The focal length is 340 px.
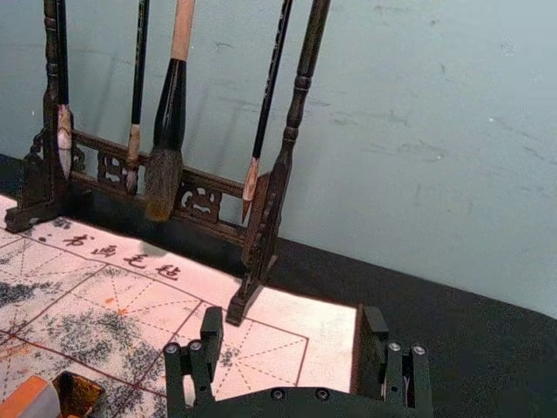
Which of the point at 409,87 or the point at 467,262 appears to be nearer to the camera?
the point at 409,87

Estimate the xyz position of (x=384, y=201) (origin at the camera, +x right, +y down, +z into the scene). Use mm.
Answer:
(131, -9, 415)

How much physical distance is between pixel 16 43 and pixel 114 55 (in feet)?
0.480

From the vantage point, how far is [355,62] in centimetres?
37.2

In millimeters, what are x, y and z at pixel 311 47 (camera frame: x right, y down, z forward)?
(25, -118, 250)

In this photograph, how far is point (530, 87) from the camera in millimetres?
343

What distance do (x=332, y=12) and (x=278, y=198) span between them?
8.62 inches

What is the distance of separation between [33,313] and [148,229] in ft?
0.512

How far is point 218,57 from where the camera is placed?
0.403m

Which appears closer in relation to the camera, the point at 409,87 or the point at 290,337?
the point at 290,337

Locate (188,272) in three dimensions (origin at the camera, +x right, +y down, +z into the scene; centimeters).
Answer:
(-8.8, 6.3, 34.4)

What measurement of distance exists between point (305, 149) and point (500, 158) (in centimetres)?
21.4

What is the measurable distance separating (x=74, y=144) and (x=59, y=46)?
0.302ft

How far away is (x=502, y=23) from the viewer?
0.331 metres

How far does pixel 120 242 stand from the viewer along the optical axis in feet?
1.201

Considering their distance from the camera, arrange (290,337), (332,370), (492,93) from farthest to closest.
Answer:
(492,93), (290,337), (332,370)

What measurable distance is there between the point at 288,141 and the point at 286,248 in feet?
0.616

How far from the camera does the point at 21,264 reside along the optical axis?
0.307 meters

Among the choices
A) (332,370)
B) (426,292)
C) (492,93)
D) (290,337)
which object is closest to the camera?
(332,370)

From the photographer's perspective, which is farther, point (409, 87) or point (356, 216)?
point (356, 216)

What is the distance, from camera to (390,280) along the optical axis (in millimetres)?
409

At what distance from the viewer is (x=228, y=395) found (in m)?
0.230

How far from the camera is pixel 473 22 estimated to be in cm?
33.6
